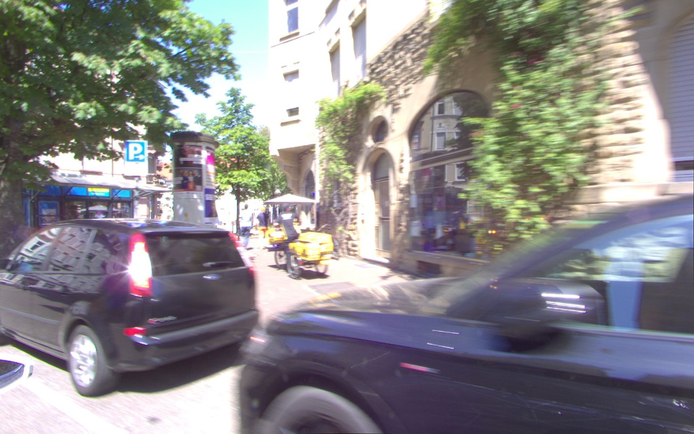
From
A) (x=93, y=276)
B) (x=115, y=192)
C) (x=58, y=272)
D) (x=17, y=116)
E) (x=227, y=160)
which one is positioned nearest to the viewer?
(x=93, y=276)

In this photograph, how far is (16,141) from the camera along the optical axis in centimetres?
777

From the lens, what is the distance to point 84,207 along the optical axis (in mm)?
17922

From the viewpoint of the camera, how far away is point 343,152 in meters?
11.6

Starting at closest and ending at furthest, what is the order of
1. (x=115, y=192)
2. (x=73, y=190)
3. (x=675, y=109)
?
1. (x=675, y=109)
2. (x=73, y=190)
3. (x=115, y=192)

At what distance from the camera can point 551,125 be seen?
477 centimetres

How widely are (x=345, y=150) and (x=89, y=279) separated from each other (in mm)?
9718

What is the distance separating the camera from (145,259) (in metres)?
3.28

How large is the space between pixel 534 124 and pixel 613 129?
2.99 ft

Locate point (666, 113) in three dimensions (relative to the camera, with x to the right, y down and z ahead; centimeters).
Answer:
(393, -130, 437)

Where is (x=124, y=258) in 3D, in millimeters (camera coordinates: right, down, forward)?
(-1960, 290, 3123)

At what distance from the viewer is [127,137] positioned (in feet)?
27.2

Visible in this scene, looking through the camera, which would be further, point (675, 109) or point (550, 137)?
point (550, 137)

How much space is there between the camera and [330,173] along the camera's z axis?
12389mm

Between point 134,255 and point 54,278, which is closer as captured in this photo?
point 134,255

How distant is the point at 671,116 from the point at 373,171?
729 cm

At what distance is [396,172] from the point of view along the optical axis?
941 cm

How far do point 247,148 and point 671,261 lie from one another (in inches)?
1015

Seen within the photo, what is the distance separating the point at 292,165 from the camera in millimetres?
16866

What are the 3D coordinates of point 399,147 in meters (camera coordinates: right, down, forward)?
(1.36, -1.90, 9.14)

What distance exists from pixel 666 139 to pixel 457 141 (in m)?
6.18

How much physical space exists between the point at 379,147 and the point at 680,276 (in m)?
8.42

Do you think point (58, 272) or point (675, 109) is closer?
point (58, 272)
